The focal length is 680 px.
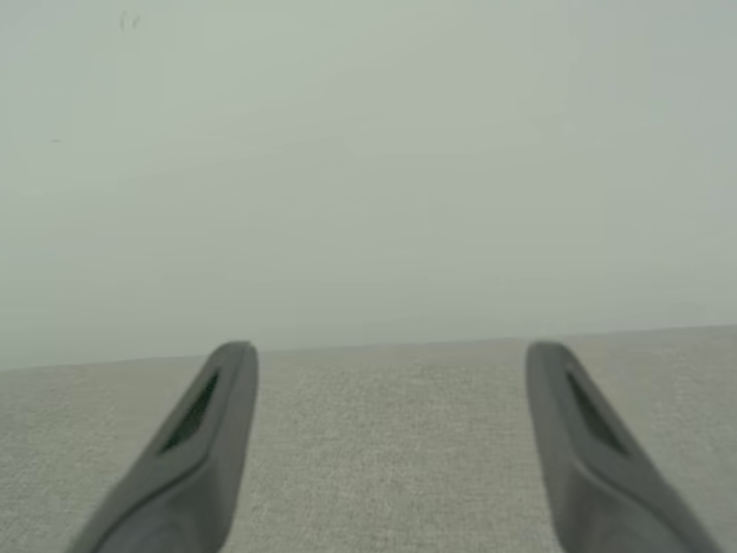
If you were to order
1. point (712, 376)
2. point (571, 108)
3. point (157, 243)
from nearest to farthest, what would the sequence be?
point (712, 376) → point (571, 108) → point (157, 243)

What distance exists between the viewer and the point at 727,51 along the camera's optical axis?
54.8 centimetres

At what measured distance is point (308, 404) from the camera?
0.418 metres

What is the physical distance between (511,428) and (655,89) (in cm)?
35.0

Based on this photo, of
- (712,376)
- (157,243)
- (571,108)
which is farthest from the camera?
(157,243)

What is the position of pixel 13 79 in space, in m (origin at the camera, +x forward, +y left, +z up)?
(0.645, 0.331, 0.183)

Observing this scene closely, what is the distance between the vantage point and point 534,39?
567mm

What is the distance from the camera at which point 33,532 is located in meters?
0.332

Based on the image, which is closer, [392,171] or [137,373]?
[137,373]

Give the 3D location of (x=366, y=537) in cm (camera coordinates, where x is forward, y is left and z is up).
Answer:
(29.8, 0.1, -11.7)

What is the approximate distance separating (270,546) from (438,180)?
0.393 meters

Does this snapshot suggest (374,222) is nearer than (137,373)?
No

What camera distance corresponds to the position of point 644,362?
1.392 ft

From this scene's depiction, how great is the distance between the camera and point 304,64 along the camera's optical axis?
0.601 meters

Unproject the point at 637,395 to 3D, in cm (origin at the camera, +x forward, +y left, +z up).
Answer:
(38.2, -15.5, -6.8)

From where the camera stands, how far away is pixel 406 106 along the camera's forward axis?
59.9 cm

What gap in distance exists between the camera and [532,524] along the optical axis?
0.954 ft

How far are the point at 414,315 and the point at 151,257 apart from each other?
27.0 centimetres

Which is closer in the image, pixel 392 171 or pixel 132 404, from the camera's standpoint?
pixel 132 404

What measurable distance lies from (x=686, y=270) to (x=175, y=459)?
612mm

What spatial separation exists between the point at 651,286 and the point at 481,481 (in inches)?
14.71

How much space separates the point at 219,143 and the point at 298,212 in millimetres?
95

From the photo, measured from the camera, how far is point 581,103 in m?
0.577
